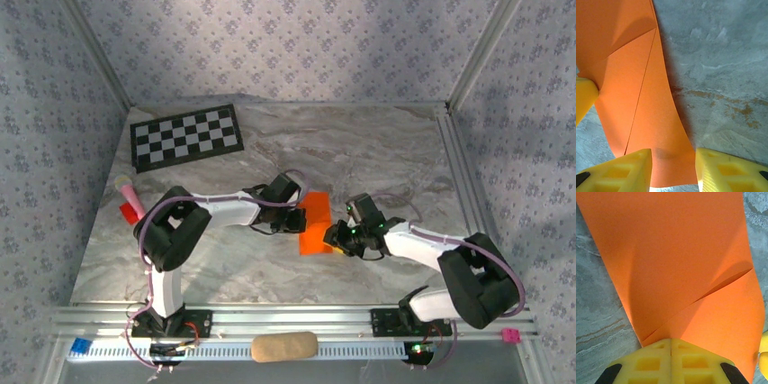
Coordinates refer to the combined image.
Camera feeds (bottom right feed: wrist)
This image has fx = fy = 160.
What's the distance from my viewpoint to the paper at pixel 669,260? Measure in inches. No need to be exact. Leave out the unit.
3
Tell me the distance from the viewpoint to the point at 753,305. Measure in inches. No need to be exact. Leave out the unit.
5
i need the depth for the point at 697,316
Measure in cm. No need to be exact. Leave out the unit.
10
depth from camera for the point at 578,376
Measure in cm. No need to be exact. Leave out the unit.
7
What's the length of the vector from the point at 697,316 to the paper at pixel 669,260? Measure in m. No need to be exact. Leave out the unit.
0.04
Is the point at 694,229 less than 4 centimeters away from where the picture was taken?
No.
